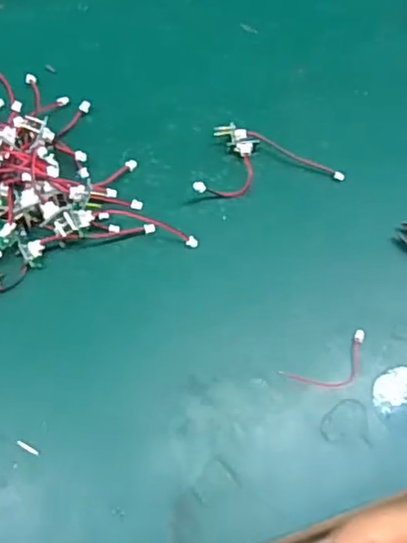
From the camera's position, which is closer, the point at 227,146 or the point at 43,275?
the point at 43,275

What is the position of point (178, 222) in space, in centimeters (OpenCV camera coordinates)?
(-1.2, -2.4, 30.5)

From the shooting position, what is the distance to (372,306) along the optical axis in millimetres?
292

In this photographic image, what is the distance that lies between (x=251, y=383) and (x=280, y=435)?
2.5 centimetres

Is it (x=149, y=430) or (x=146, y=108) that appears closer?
(x=149, y=430)

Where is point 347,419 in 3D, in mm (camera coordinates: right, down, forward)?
(63, 65, 272)

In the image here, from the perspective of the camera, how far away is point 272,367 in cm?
27.9

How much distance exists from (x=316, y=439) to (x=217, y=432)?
0.141ft

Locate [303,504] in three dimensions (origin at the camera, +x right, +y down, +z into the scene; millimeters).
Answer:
(41, 96, 259)

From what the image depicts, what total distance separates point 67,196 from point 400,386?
0.175 meters

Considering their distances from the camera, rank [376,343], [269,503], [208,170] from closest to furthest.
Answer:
[269,503] → [376,343] → [208,170]

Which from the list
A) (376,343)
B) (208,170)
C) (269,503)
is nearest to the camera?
(269,503)

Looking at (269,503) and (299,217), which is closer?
(269,503)

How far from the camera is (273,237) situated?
0.303 metres

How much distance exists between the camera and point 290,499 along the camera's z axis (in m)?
0.260

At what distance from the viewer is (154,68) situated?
1.125ft

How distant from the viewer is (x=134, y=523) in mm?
255

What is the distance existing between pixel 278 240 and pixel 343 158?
0.196 ft

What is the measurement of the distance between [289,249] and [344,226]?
0.031 m

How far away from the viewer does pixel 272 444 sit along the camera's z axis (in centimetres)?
26.8

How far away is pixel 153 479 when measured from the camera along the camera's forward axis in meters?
0.262

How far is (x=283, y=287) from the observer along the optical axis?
0.965 ft

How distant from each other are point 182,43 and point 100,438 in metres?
0.219
